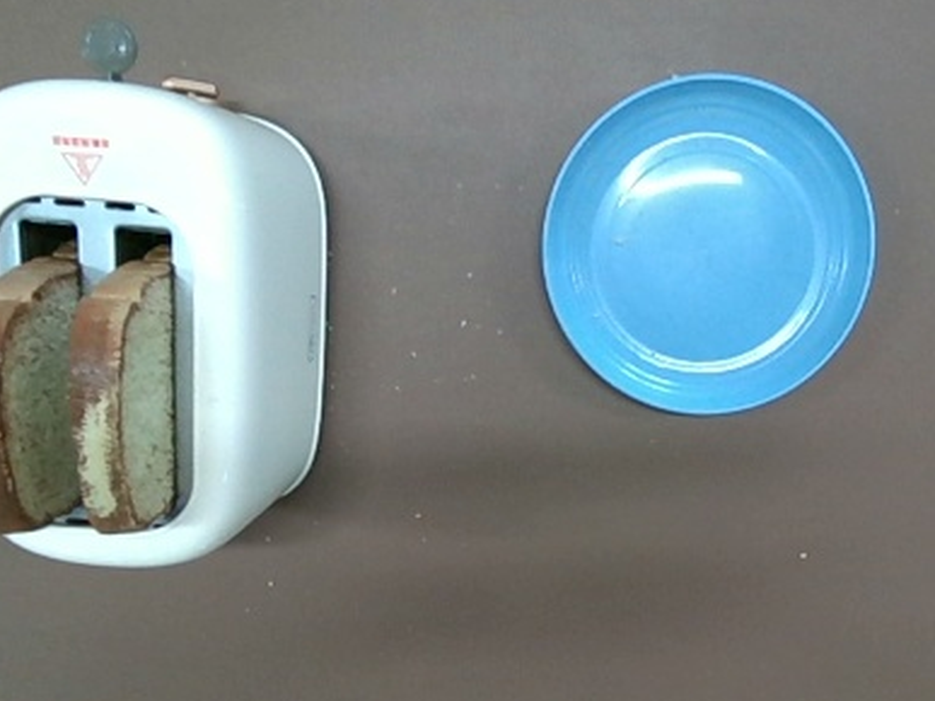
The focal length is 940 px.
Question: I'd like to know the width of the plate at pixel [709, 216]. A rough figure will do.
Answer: 20 cm

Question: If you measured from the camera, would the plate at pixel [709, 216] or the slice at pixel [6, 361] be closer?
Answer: the slice

